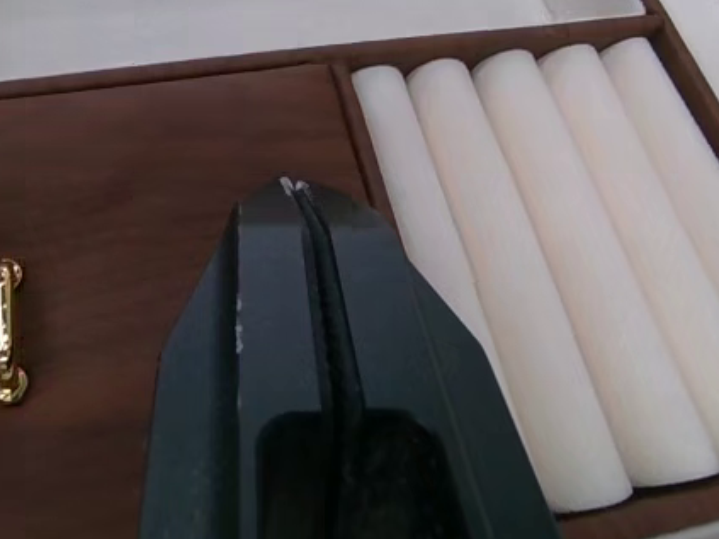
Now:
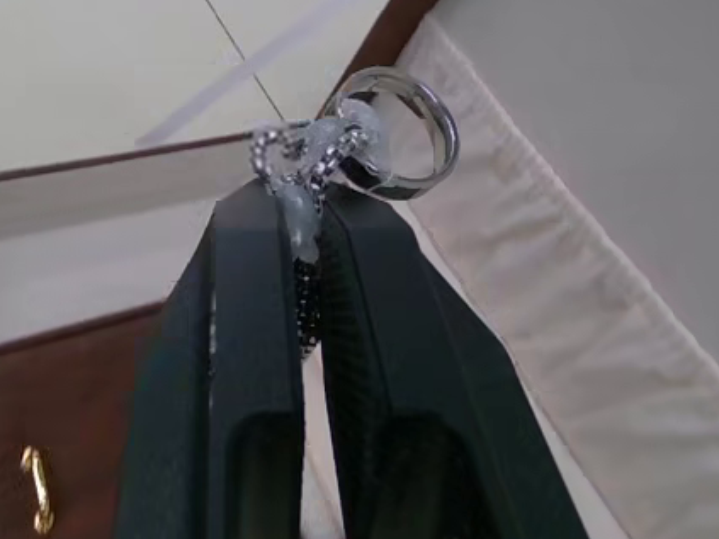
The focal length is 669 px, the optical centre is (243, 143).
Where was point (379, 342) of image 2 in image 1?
on the gripper
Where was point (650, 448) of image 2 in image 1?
out of view
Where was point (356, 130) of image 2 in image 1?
moved
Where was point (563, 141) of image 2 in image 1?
out of view
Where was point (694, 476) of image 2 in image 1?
out of view
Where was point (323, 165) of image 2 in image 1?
moved
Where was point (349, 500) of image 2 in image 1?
on the gripper
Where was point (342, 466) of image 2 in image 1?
on the gripper
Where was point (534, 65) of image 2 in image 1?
out of view
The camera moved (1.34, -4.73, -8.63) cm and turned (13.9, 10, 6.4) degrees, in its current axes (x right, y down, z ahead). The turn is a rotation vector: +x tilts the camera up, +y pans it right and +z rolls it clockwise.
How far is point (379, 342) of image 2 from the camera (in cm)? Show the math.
Same point in image 1: it moves with the camera, so can't triangulate
Depth ~ 6.5 cm
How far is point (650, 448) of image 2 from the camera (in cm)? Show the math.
Same point in image 1: out of view, so can't triangulate
Depth ~ 19.8 cm
